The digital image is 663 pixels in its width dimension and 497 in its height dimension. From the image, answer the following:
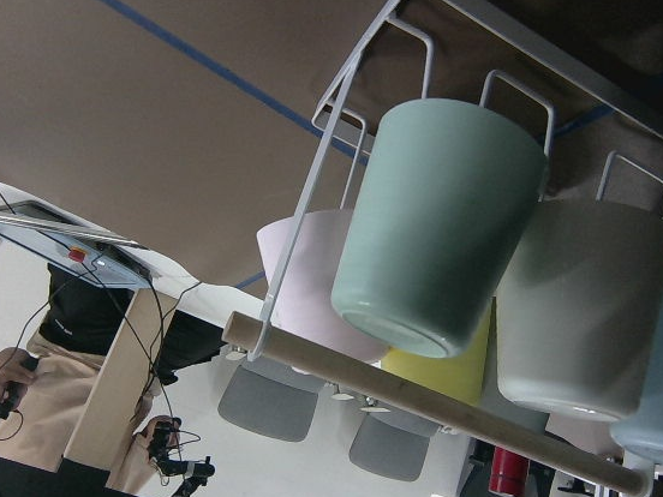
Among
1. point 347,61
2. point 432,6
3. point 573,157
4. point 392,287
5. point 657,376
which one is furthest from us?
point 573,157

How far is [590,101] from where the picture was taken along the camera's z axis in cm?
29.4

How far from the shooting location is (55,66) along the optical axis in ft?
1.35

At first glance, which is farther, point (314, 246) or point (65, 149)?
point (65, 149)

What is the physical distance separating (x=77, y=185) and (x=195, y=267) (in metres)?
0.18

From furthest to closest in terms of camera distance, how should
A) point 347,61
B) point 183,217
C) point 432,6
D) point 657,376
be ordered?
point 183,217
point 347,61
point 432,6
point 657,376

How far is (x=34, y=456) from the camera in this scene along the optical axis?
150.8cm

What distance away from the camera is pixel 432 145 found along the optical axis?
0.21 meters

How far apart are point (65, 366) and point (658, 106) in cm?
165.3

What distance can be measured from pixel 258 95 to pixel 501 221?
0.717 ft

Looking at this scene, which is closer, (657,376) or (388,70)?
(657,376)

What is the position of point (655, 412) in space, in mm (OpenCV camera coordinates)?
(143, 73, 244)

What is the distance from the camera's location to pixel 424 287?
195mm

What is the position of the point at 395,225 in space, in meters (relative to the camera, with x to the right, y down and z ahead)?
(0.023, -0.008, 0.203)

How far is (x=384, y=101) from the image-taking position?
343 millimetres

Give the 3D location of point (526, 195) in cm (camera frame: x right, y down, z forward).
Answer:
(7.5, -2.0, 21.4)

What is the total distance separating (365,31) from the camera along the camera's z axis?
0.30 meters

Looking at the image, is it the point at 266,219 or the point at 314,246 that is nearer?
the point at 314,246

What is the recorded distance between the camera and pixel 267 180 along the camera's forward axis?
0.47 metres

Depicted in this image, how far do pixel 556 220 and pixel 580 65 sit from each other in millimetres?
89

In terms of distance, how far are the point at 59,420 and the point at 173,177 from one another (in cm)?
132.8

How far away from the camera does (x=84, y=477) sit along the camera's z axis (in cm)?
115.5

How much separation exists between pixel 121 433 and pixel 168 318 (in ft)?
0.89
